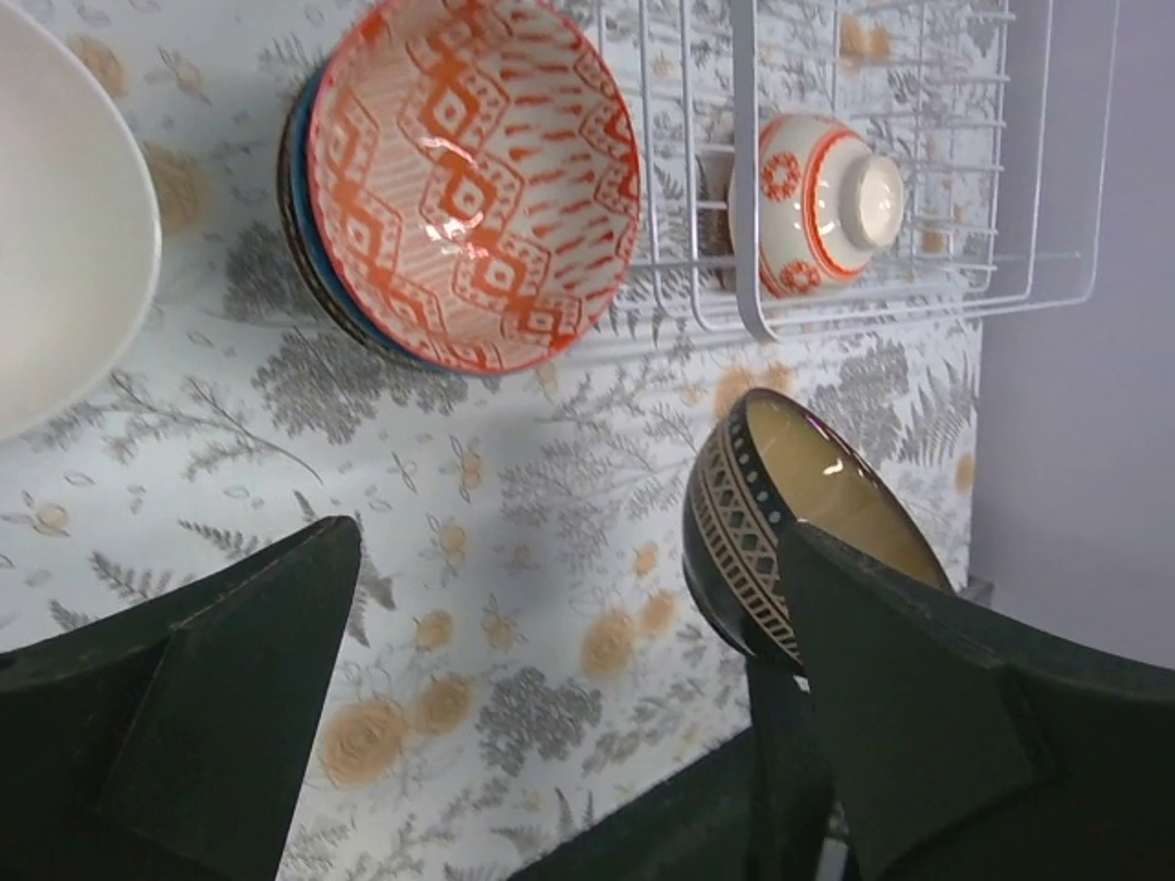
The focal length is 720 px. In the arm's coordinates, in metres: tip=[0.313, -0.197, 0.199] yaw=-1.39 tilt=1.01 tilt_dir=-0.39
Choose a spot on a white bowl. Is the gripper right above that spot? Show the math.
White bowl: at (79, 215)
Going straight down, the gripper lands at: (278, 462)
Error right in the image ≈ -0.067 m
Error up in the image ≈ 0.078 m
Image right, in the arm's axes = (cos(yaw), sin(yaw)) = (cos(-1.39), sin(-1.39)) = (0.180, -0.984)
Image up, in the arm's axes = (-sin(yaw), cos(yaw)) = (0.984, 0.180)
Move = error right · image right + error up · image up = -0.067 · (0.180, -0.984) + 0.078 · (0.984, 0.180) = (0.065, 0.080) m
Target = tip + move = (0.313, -0.197) + (0.065, 0.080) = (0.378, -0.117) m
Length of the move = √(0.065² + 0.080²) = 0.103 m
Lined up (within 0.02 m)? 0.103 ≥ 0.02, so no
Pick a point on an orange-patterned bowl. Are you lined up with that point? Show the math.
Orange-patterned bowl: at (474, 166)
Going straight down, the gripper lands at: (278, 462)
Error right in the image ≈ 0.055 m
Error up in the image ≈ 0.111 m
Image right, in the arm's axes = (cos(yaw), sin(yaw)) = (cos(-1.39), sin(-1.39)) = (0.180, -0.984)
Image up, in the arm's axes = (-sin(yaw), cos(yaw)) = (0.984, 0.180)
Move = error right · image right + error up · image up = 0.055 · (0.180, -0.984) + 0.111 · (0.984, 0.180) = (0.119, -0.034) m
Target = tip + move = (0.313, -0.197) + (0.119, -0.034) = (0.432, -0.231) m
Length of the move = √(0.119² + (-0.034)²) = 0.124 m
Lined up (within 0.02 m)? 0.124 ≥ 0.02, so no
